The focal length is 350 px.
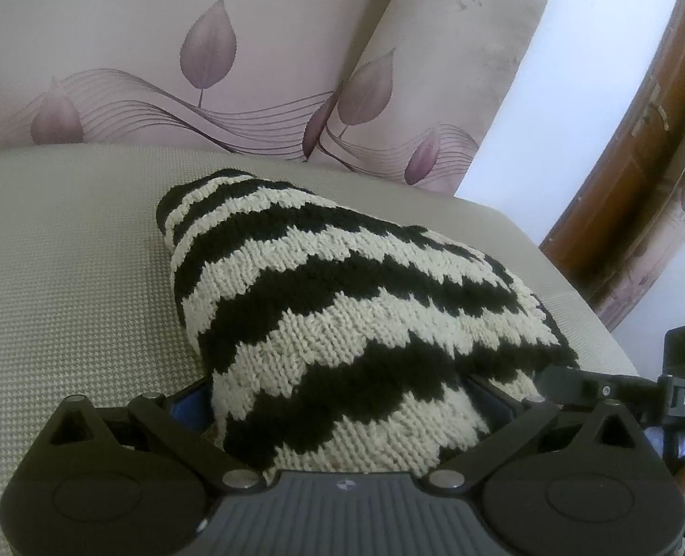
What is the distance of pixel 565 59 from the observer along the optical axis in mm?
392

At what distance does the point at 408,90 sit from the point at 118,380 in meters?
0.361

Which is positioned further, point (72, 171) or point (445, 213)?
point (445, 213)

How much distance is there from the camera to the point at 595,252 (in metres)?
0.946

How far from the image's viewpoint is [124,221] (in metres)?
0.197

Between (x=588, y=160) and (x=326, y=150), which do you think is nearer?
(x=326, y=150)

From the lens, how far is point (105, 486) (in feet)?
0.157

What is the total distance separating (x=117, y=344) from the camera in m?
0.138

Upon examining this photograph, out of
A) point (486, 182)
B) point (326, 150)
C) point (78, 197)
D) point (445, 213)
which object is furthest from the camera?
point (486, 182)

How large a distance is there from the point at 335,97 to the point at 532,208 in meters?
0.511

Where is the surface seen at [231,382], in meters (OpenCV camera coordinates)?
(-0.034, 0.032, 0.100)

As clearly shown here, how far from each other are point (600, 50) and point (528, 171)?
29.2 cm

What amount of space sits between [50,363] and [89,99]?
9.63 inches

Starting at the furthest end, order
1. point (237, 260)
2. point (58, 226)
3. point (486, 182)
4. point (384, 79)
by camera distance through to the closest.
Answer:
point (486, 182), point (384, 79), point (58, 226), point (237, 260)

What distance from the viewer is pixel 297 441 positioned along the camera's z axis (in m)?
0.087

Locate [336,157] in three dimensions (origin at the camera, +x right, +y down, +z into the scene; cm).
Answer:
(-0.7, -13.6, 38.0)

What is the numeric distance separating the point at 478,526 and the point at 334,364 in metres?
0.059

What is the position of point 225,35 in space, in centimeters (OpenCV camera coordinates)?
(-10.4, -21.8, 24.7)

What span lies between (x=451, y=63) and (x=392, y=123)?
10.3cm

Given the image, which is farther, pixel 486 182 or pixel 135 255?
pixel 486 182

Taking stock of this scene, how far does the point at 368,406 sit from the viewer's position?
0.090 meters

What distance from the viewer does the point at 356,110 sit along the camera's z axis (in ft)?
1.096

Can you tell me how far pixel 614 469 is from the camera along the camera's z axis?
49mm
